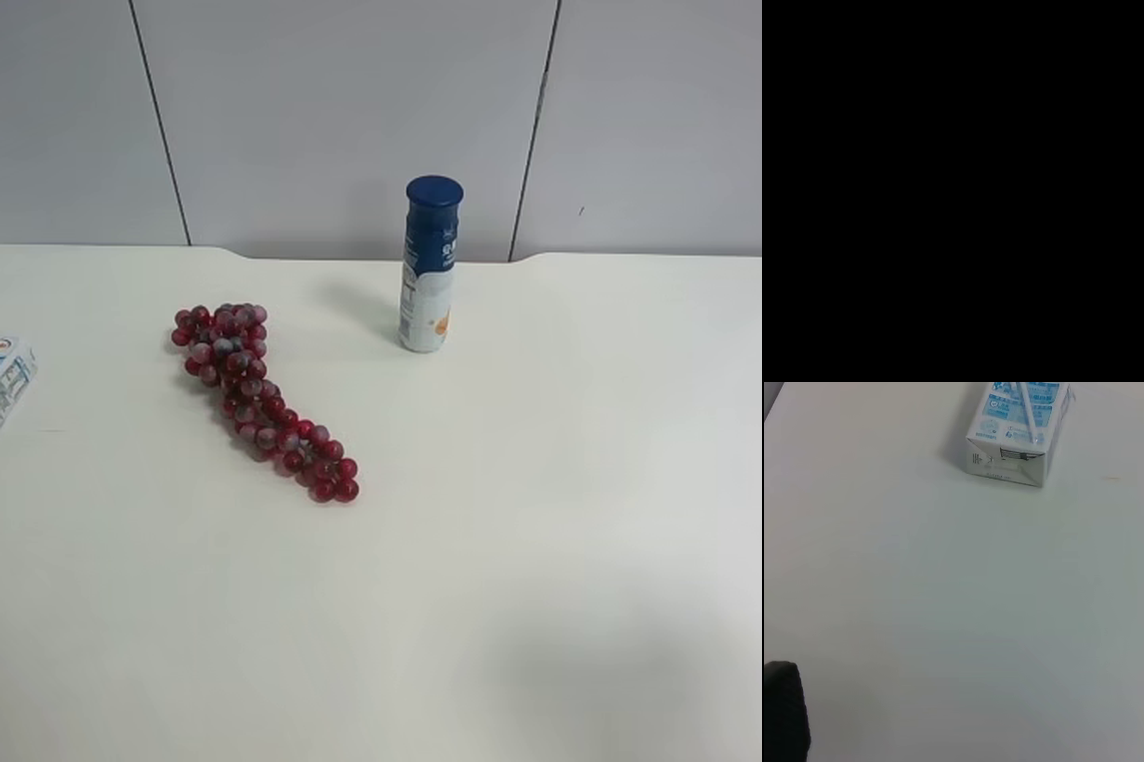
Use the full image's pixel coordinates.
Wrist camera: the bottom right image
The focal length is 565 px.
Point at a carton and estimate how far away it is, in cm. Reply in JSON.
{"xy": [1019, 417], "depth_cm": 43.4}
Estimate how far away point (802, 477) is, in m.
0.448
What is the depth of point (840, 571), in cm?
40.7
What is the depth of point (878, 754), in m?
0.344
